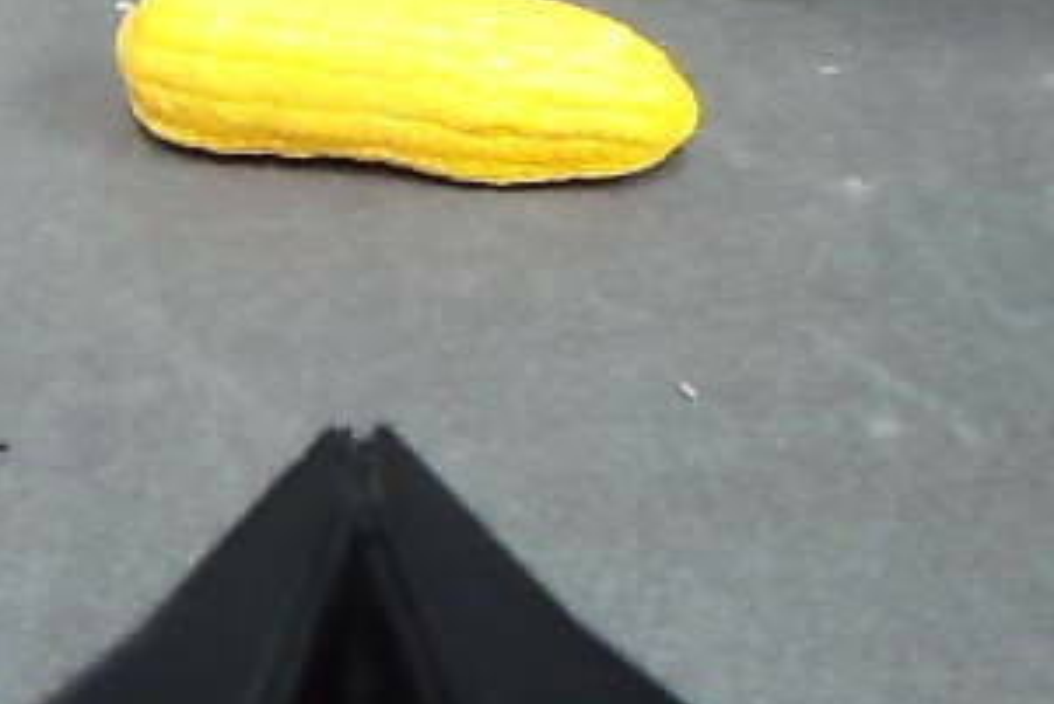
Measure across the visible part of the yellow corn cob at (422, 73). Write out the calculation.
Real size ≈ 13.4 cm
Edge pixels: (117, 37), (694, 106)
Size in the image = √((694 − 117)² + (106 − 37)²) = 581 px
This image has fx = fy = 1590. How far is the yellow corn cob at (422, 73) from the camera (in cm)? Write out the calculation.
Distance = focal length × real size / size in the image = 1590 × 13.4 / 581 = 36.7 cm
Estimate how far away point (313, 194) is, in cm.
36.6
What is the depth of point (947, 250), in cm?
34.2
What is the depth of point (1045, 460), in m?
0.290
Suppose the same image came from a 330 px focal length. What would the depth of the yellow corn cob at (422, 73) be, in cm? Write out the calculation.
Distance = focal length × real size / size in the image = 330 × 13.4 / 581 = 7.6 cm
